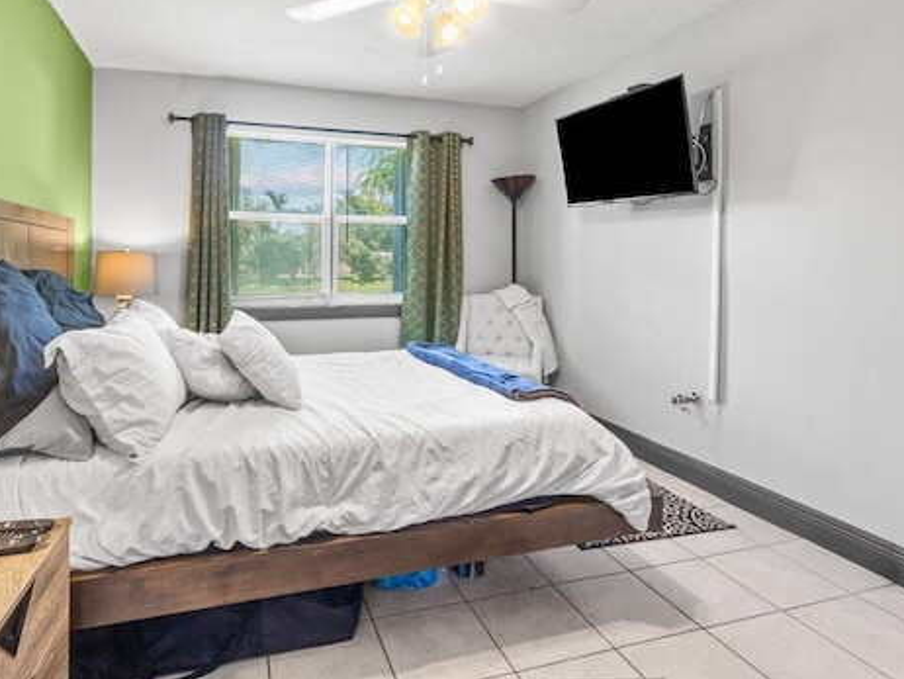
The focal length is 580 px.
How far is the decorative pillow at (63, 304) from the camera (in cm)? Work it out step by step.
Endpoints: (22, 270), (104, 323)
Physical span ≈ 39.3 cm
Apparent span = √((104 − 22)² + (323 − 270)²) = 98 px
Depth = focal length × physical span ÷ apparent span = 580 × 39.3 ÷ 98 = 232.6 cm
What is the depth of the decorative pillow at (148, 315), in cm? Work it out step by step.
Endpoints: (113, 314), (179, 326)
Physical span ≈ 30.4 cm
Apparent span = √((179 − 113)² + (326 − 314)²) = 67 px
Depth = focal length × physical span ÷ apparent span = 580 × 30.4 ÷ 67 = 263.2 cm
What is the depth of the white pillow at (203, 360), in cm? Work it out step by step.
Endpoints: (171, 328), (232, 403)
Physical span ≈ 36.7 cm
Apparent span = √((232 − 171)² + (403 − 328)²) = 97 px
Depth = focal length × physical span ÷ apparent span = 580 × 36.7 ÷ 97 = 219.4 cm
